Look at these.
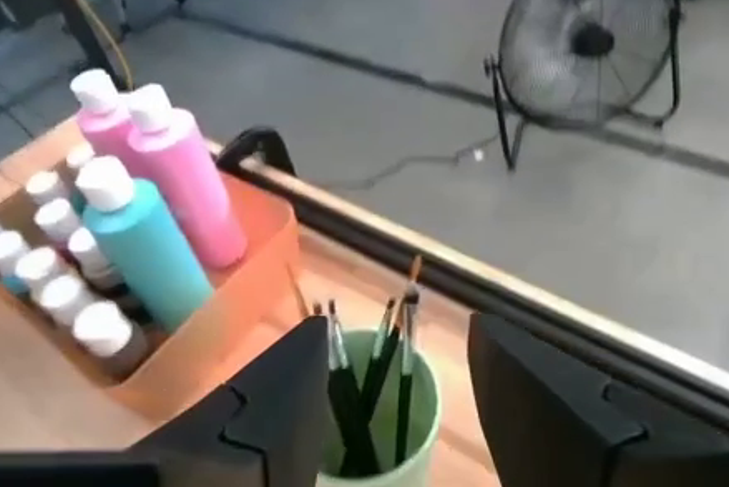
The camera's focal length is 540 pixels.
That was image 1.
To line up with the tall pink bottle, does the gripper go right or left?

Left.

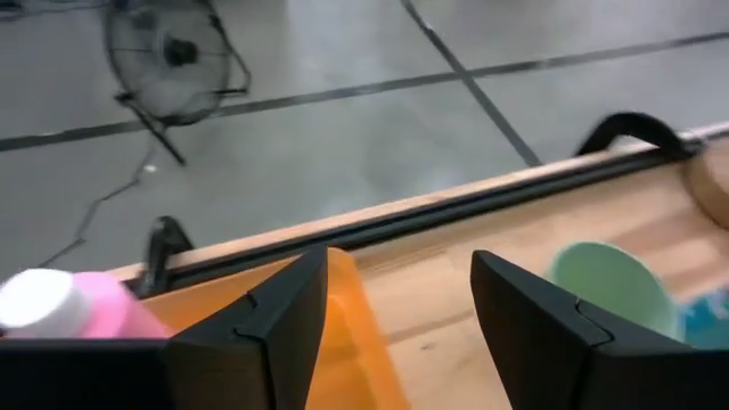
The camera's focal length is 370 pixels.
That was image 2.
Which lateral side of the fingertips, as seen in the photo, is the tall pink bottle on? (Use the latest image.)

Left.

